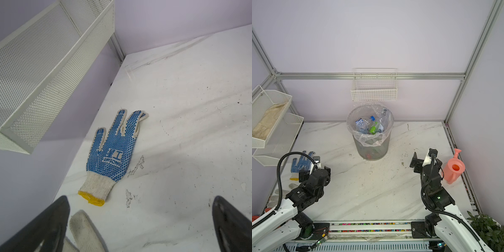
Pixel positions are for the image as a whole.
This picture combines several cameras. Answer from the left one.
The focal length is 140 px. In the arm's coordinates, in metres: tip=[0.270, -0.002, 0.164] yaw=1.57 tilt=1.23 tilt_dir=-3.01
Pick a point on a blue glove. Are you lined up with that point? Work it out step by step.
Blue glove: pixel (113, 150)
Where the gripper would land if lowered straight down: (177, 234)
Error right in the image ≈ -0.114 m
Error up in the image ≈ 0.146 m
Image right, in the arm's axes = (cos(yaw), sin(yaw)) = (cos(1.57), sin(1.57)) = (0.001, 1.000)
Image up, in the arm's axes = (-sin(yaw), cos(yaw)) = (-1.000, 0.001)
Move = error right · image right + error up · image up = -0.114 · (0.001, 1.000) + 0.146 · (-1.000, 0.001) = (-0.146, -0.114) m
Goal = tip + move = (0.270, -0.002) + (-0.146, -0.114) = (0.124, -0.116) m
Distance to move = √((-0.146)² + (-0.114)²) = 0.185 m
Lined up (within 0.02 m)? 0.185 ≥ 0.02, so no
